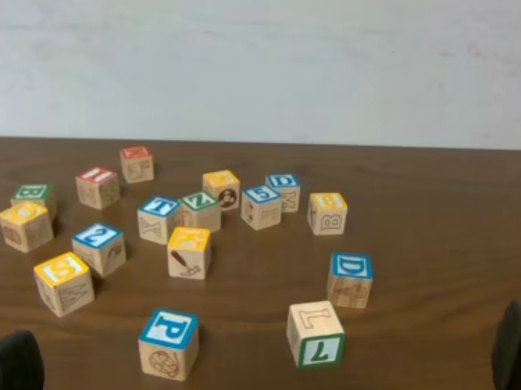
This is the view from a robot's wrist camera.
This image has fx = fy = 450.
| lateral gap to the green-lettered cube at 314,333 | Right by 1.2 in |
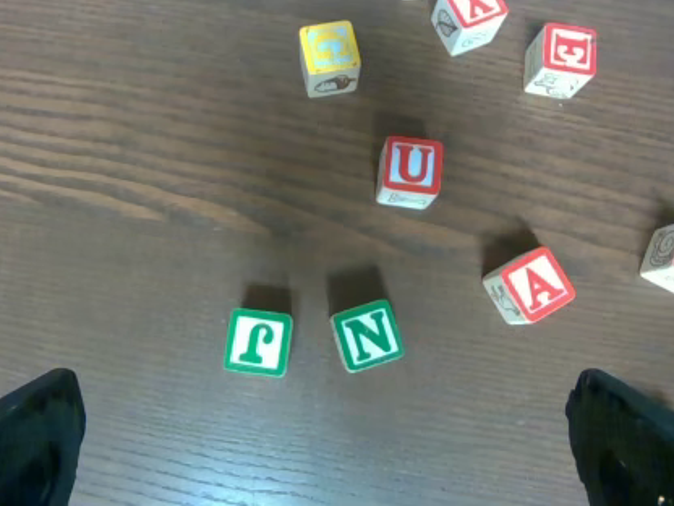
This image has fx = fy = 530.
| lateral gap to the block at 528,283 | Right by 4.2 in |
